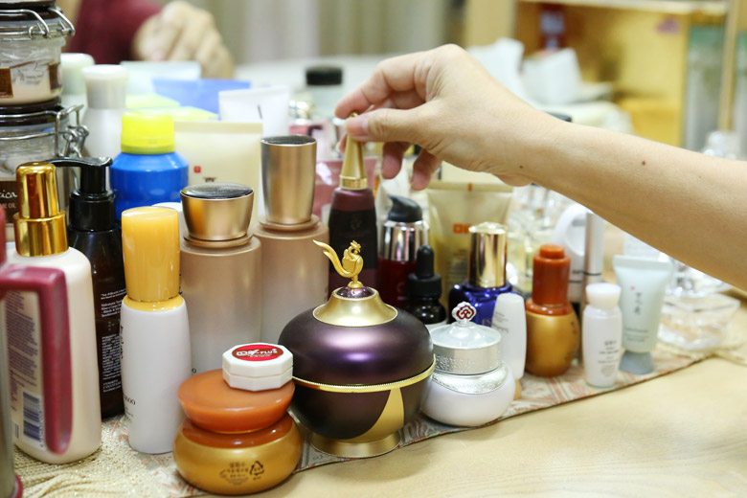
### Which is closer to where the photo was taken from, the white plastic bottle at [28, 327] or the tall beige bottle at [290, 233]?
white plastic bottle

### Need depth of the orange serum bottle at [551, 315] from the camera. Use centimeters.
86.0

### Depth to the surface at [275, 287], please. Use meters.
0.799

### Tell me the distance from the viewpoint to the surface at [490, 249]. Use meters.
0.849

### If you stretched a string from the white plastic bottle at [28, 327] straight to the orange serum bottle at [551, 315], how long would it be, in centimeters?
36.9

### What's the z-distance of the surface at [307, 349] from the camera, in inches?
28.2

